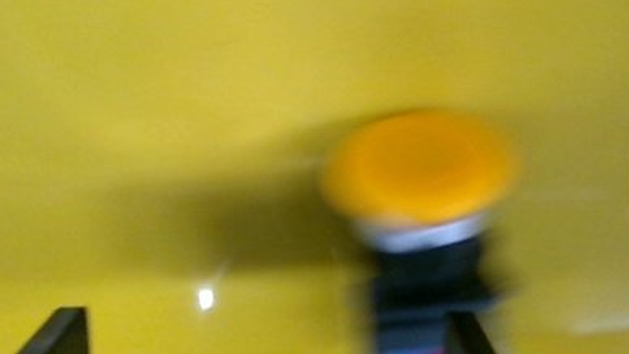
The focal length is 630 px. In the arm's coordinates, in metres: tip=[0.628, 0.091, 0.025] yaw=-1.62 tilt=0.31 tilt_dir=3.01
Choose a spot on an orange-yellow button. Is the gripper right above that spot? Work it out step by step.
Orange-yellow button: at (422, 194)
Spot straight below the gripper: (280, 257)
Offset right in the image: about 0.036 m
Offset up in the image: about 0.041 m
Image right, in the arm's axes = (cos(yaw), sin(yaw)) = (cos(-1.62), sin(-1.62)) = (-0.049, -0.999)
Image up, in the arm's axes = (-sin(yaw), cos(yaw)) = (0.999, -0.049)
Move = offset right * image right + offset up * image up = 0.036 * (-0.049, -0.999) + 0.041 * (0.999, -0.049) = (0.039, -0.038) m
Goal = tip + move = (0.628, 0.091) + (0.039, -0.038) = (0.667, 0.053) m
Length of the move = sqrt(0.039^2 + (-0.038)^2) = 0.054 m
Lined up (within 0.02 m)? 0.054 >= 0.02, so no
